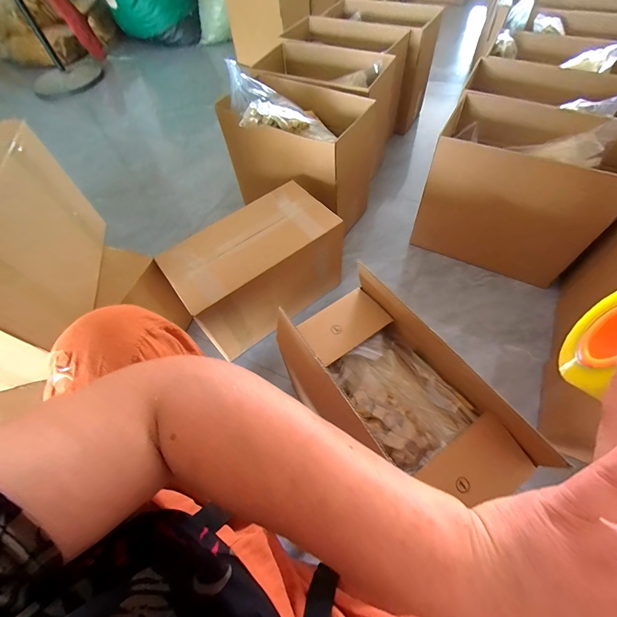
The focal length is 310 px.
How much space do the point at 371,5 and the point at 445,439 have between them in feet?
5.315

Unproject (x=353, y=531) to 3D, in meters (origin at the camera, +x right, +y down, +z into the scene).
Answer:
(0.025, 0.123, 0.171)

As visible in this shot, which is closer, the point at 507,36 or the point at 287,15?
the point at 507,36

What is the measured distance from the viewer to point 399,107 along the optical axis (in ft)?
4.203

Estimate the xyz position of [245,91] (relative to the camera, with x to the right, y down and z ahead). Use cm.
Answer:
(-19.0, -65.4, 93.5)

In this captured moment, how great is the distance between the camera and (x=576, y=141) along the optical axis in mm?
767

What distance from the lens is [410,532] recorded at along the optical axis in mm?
165

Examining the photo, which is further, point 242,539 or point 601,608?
point 242,539

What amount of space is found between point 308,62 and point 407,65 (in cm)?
37.9

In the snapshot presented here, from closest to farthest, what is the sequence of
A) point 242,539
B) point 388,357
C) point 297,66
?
point 242,539
point 388,357
point 297,66

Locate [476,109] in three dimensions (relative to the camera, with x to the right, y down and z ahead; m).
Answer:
(0.465, -0.551, 0.860)

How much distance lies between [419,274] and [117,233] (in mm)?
1156

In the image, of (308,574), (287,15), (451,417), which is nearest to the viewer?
(308,574)

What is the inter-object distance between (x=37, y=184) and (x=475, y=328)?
1.174m

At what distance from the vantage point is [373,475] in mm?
186

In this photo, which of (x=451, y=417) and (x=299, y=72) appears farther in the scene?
(x=299, y=72)

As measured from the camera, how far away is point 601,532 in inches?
6.12

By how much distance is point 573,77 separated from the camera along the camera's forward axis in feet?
3.004

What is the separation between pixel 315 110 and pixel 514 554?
1.100 m

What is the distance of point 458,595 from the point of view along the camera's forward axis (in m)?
0.155

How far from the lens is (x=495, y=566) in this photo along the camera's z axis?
0.156 metres

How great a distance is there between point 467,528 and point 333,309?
484mm

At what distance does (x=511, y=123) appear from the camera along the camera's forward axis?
2.814 feet
